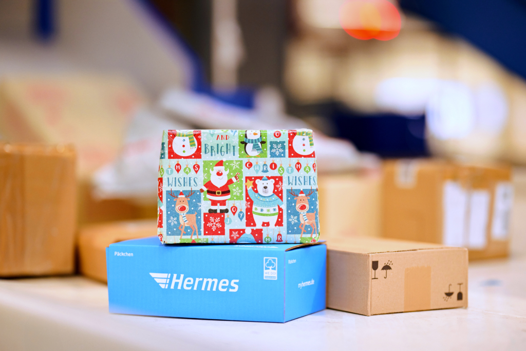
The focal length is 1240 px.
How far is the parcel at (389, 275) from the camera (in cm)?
197.0
